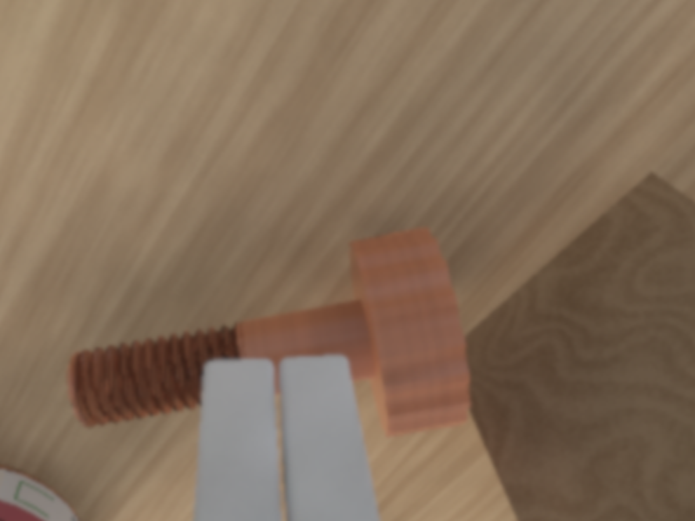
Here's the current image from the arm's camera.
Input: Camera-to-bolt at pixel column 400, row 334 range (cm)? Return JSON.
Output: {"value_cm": 11.4}
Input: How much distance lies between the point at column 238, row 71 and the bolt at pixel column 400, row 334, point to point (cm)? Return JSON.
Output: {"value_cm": 5.5}
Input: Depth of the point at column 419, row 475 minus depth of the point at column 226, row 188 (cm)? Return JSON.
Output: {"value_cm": 4.6}
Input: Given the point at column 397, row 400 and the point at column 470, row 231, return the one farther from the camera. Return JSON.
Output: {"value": "point at column 470, row 231"}
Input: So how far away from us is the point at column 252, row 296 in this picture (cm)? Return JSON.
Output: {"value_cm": 14.6}
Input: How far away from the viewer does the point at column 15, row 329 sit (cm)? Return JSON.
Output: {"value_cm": 14.1}
